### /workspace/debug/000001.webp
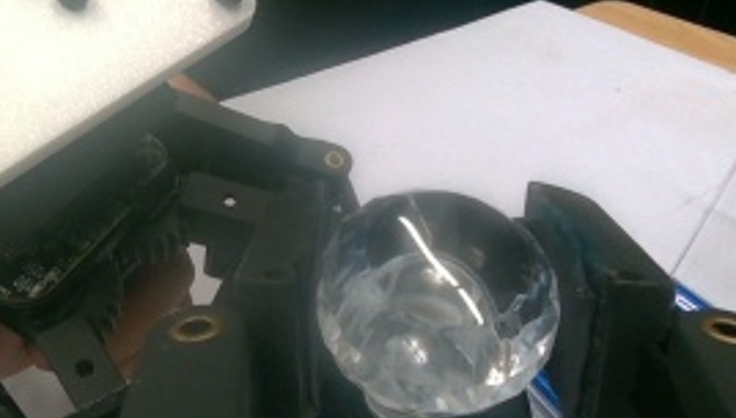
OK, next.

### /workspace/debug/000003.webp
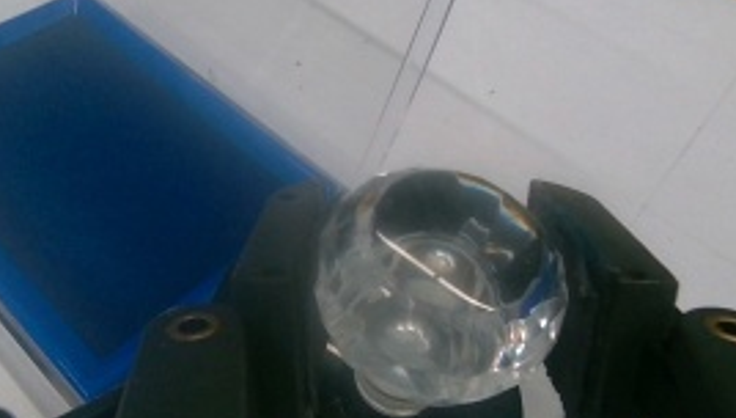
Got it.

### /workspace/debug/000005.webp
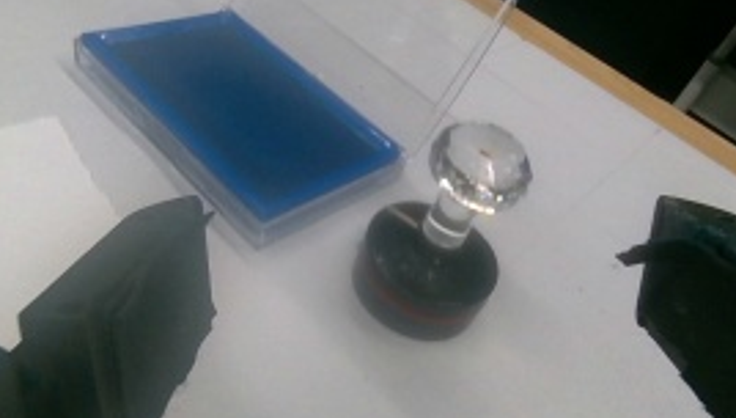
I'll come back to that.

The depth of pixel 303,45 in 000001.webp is 106.4cm.
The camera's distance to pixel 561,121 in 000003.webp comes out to 21.8cm.
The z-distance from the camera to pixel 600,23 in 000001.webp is 50.9cm.
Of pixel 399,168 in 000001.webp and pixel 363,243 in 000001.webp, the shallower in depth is pixel 363,243 in 000001.webp.
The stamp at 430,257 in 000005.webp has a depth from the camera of 21.5cm.
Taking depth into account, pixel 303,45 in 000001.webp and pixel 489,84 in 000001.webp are 68.7cm apart.
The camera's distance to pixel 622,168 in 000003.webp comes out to 20.6cm.
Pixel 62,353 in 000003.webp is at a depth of 13.6cm.
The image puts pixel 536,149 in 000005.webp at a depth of 34.1cm.
